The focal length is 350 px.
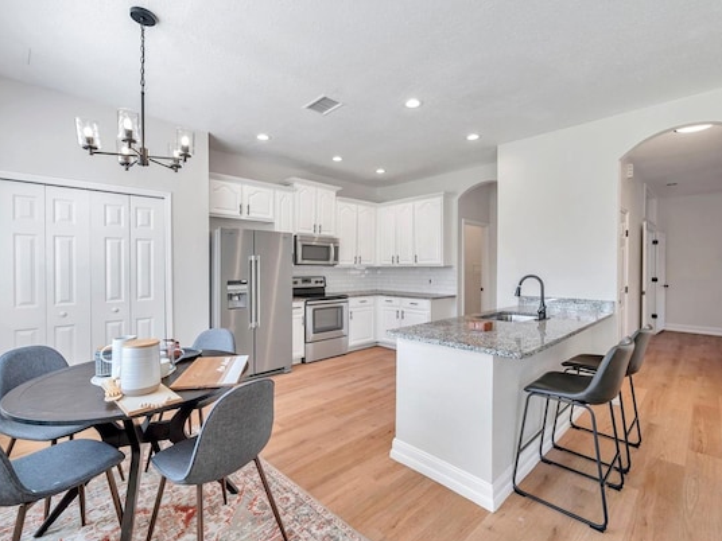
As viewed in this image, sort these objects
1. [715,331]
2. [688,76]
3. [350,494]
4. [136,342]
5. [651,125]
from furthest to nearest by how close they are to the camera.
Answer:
1. [715,331]
2. [651,125]
3. [688,76]
4. [350,494]
5. [136,342]

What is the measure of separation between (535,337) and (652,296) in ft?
21.6

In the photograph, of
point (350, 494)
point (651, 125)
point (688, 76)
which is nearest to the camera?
point (350, 494)

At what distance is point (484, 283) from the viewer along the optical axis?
6493 millimetres

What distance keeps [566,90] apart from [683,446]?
2793 millimetres

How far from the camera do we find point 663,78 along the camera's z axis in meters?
2.59

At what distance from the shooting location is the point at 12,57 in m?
2.42

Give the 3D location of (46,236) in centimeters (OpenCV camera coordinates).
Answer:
(-255, -28, 290)

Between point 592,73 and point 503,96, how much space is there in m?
0.62

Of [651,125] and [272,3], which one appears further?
[651,125]

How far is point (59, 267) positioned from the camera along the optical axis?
295 centimetres

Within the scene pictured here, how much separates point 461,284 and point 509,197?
6.00ft

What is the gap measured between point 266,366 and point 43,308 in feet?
6.89

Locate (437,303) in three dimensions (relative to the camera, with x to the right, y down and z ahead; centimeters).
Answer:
(113, 48, 523)

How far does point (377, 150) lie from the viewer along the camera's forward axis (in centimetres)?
432

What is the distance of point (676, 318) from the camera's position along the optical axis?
688 centimetres

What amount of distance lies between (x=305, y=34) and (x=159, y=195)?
217cm

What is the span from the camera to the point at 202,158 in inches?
146

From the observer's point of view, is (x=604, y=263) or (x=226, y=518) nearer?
(x=226, y=518)

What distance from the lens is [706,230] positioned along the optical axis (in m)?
6.46

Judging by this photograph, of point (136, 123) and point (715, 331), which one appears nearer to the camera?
point (136, 123)

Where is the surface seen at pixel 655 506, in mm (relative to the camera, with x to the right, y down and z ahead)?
(1592, 1276, 1914)

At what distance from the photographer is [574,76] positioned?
2570 mm
